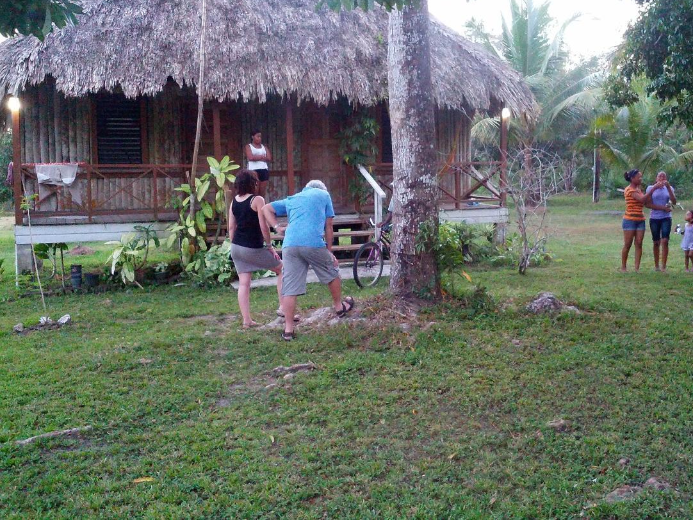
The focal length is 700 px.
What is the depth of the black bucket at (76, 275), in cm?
934.4
